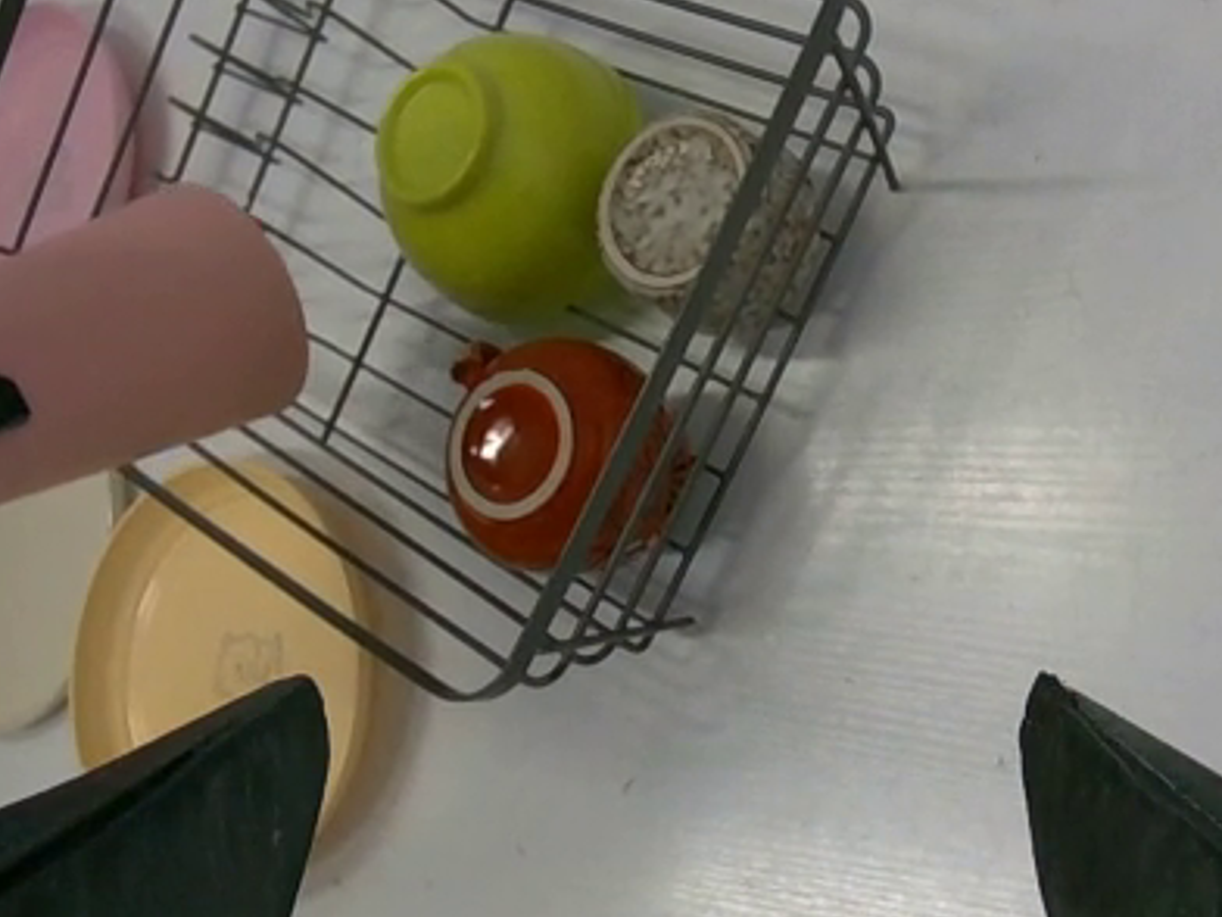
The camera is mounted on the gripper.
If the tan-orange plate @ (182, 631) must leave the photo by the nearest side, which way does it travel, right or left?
left
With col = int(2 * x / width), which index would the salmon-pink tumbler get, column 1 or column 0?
column 0
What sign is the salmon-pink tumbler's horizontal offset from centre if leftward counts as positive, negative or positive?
positive
